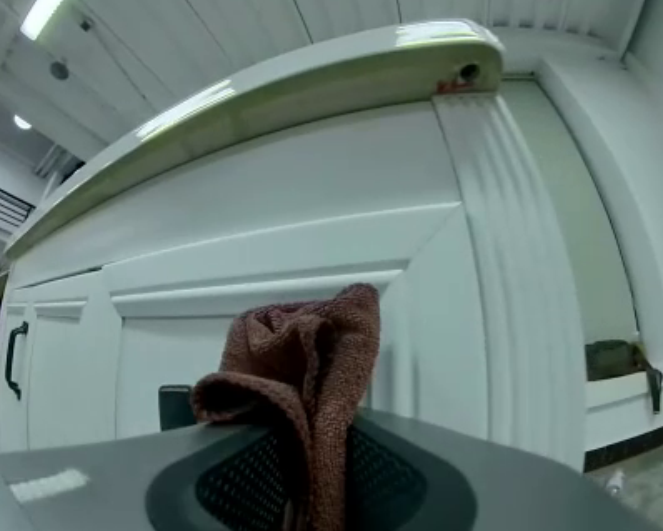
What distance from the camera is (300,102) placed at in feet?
0.553

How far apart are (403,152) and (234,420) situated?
6.48 inches

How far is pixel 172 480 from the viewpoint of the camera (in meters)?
0.039

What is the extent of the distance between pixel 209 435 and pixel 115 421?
163 mm

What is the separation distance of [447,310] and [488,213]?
0.056m

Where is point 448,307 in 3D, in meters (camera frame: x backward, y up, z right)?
(-0.106, -0.018, 0.053)

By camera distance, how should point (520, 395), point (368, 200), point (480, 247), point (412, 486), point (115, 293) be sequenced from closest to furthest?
point (412, 486)
point (520, 395)
point (480, 247)
point (368, 200)
point (115, 293)

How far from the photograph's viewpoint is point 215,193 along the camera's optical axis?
7.18 inches

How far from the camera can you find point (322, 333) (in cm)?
9.6

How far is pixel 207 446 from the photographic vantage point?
57 millimetres

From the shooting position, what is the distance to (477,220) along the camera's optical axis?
117mm

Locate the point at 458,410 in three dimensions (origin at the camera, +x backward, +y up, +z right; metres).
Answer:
(-0.091, -0.061, 0.055)

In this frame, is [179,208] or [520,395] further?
[179,208]

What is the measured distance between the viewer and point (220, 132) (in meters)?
0.189

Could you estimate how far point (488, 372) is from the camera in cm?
9.3

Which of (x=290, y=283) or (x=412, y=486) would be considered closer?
(x=412, y=486)

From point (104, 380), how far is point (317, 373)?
199 millimetres

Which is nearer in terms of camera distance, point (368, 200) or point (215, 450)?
point (215, 450)

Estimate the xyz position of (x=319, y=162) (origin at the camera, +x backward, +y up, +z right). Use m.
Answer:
(-0.163, 0.069, -0.008)

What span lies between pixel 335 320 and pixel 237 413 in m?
0.051

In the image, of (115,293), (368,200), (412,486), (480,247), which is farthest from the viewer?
(115,293)

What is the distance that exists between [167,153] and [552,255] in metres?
0.298

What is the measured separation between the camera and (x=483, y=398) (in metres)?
0.089
